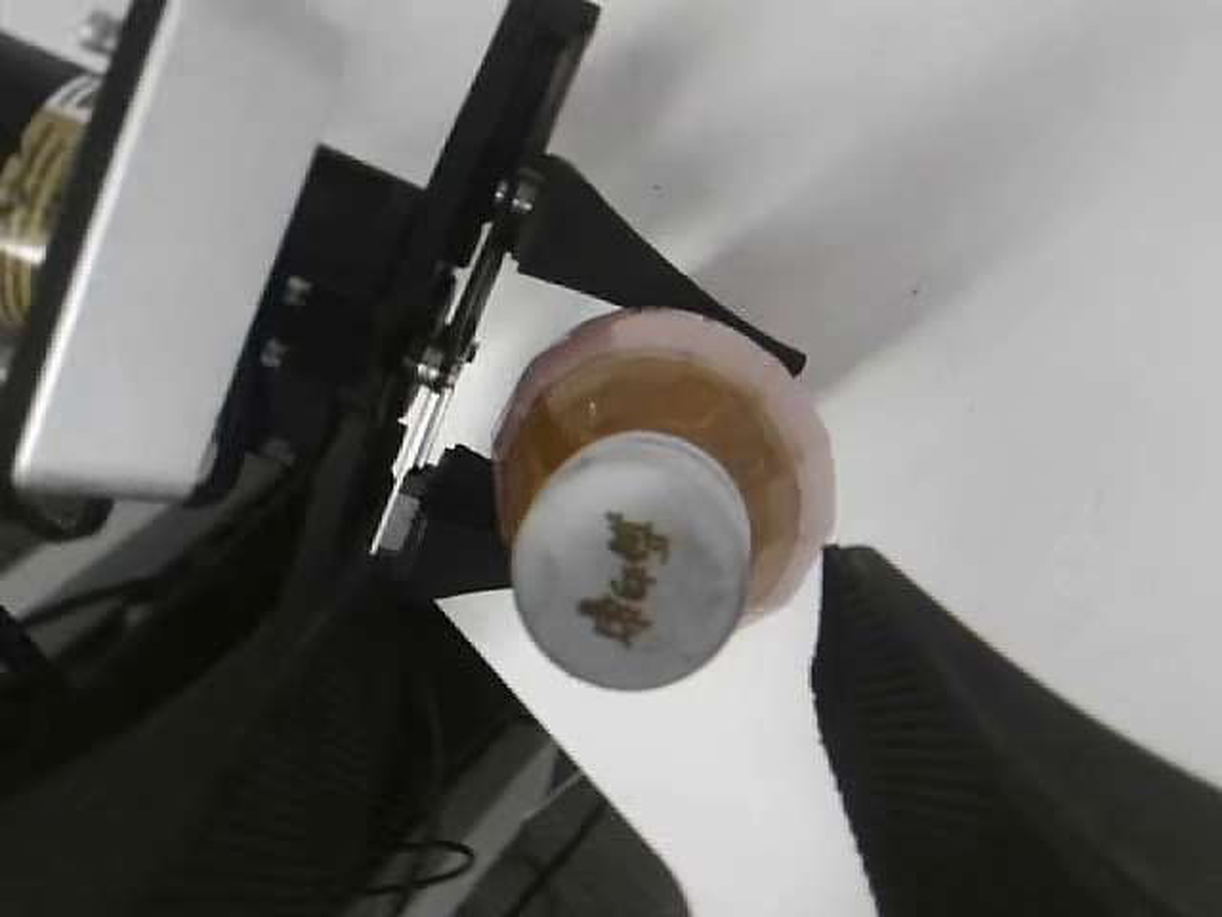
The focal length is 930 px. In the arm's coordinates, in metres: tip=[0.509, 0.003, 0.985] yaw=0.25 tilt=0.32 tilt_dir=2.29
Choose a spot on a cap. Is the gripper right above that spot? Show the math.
Cap: at (631, 562)
Where the gripper would land: (606, 620)
Gap right in the picture ≈ 0.005 m
Gap up in the picture ≈ 0.011 m
Picture right, in the arm's axes = (cos(yaw), sin(yaw)) = (cos(0.25), sin(0.25)) = (0.969, 0.247)
Picture up, in the arm's axes = (-sin(yaw), cos(yaw)) = (-0.247, 0.969)
Move = gap right × picture right + gap up × picture up = 0.005 × (0.969, 0.247) + 0.011 × (-0.247, 0.969) = (0.002, 0.012) m
Goal = tip + move = (0.509, 0.003) + (0.002, 0.012) = (0.511, 0.015) m
Distance to move = √(0.002² + 0.012²) = 0.012 m
Lined up (within 0.02 m)? 0.012 < 0.02, so yes
